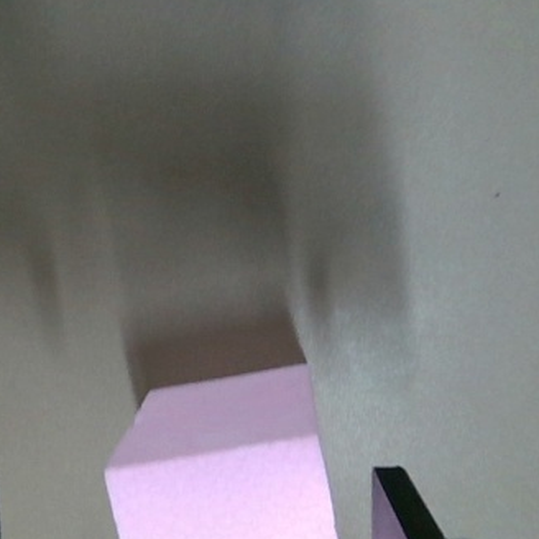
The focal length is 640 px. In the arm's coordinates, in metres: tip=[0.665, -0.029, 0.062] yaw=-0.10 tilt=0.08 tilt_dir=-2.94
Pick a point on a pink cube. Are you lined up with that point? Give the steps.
Pink cube: pixel (225, 508)
Spot straight below the gripper: (190, 464)
Gap right in the image: about 0.009 m
Gap up in the image: about -0.012 m
Image right, in the arm's axes = (cos(yaw), sin(yaw)) = (cos(-0.10), sin(-0.10)) = (0.995, -0.100)
Image up, in the arm's axes = (-sin(yaw), cos(yaw)) = (0.100, 0.995)
Move = gap right * image right + gap up * image up = 0.009 * (0.995, -0.100) + (-0.012) * (0.100, 0.995) = (0.008, -0.013) m
Target = tip + move = (0.665, -0.029) + (0.008, -0.013) = (0.673, -0.042) m
Distance to move = sqrt(0.008^2 + (-0.013)^2) = 0.015 m
Lined up (within 0.02 m)? 0.015 < 0.02, so yes
